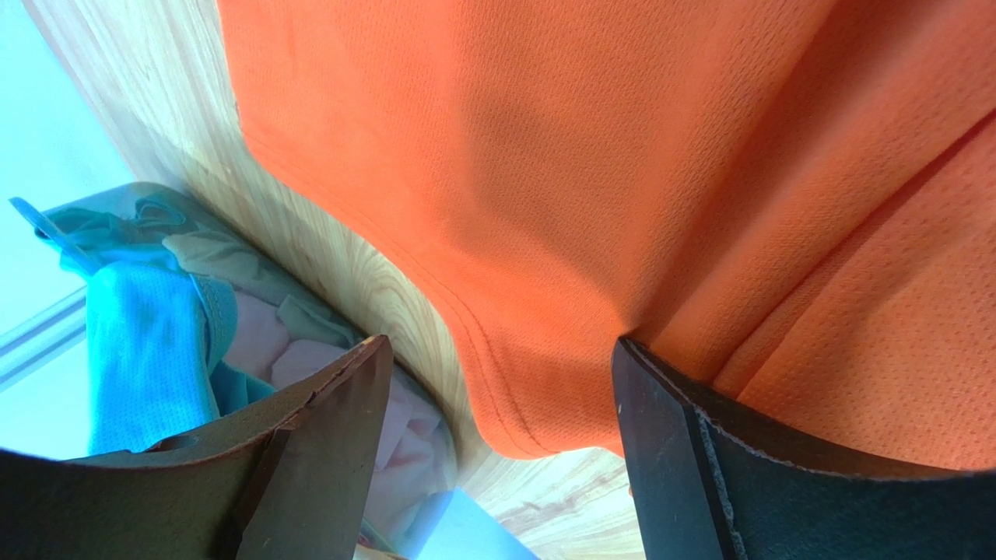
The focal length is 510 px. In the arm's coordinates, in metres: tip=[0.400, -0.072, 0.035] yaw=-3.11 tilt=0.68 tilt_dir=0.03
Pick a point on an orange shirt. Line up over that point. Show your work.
Orange shirt: pixel (608, 198)
Where the gripper would land: (539, 311)
Offset right in the picture ~ 0.014 m
Offset up in the picture ~ 0.050 m
Picture right, in the arm's axes = (cos(yaw), sin(yaw)) = (cos(-3.11), sin(-3.11)) = (-1.000, -0.032)
Picture up, in the arm's axes = (-sin(yaw), cos(yaw)) = (0.032, -1.000)
Move = offset right * picture right + offset up * picture up = 0.014 * (-1.000, -0.032) + 0.050 * (0.032, -1.000) = (-0.012, -0.050) m
Goal = tip + move = (0.400, -0.072) + (-0.012, -0.050) = (0.388, -0.122) m
Distance to move = sqrt((-0.012)**2 + (-0.050)**2) = 0.051 m
Lined up before the move (within 0.02 m)? 0.051 >= 0.02, so no
